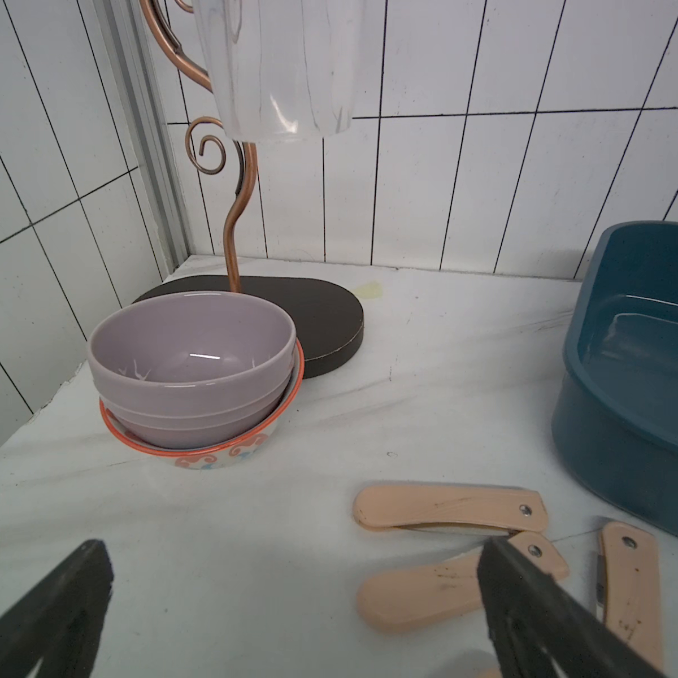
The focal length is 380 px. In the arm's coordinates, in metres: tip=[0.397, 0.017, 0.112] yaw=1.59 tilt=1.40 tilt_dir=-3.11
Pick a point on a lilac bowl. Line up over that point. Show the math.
Lilac bowl: pixel (193, 357)
Spot straight below the gripper: below the picture
Error right in the picture ≈ -0.064 m
Error up in the picture ≈ 0.150 m
Picture right, in the arm's axes = (cos(yaw), sin(yaw)) = (cos(1.59), sin(1.59)) = (-0.019, 1.000)
Picture up, in the arm's axes = (-sin(yaw), cos(yaw)) = (-1.000, -0.019)
Move = error right × picture right + error up × picture up = -0.064 × (-0.019, 1.000) + 0.150 × (-1.000, -0.019) = (-0.149, -0.067) m
Target = tip + move = (0.397, 0.017) + (-0.149, -0.067) = (0.248, -0.050) m
Length of the move = √((-0.149)² + (-0.067)²) = 0.163 m
Lined up to begin with (within 0.02 m)? 0.163 ≥ 0.02, so no
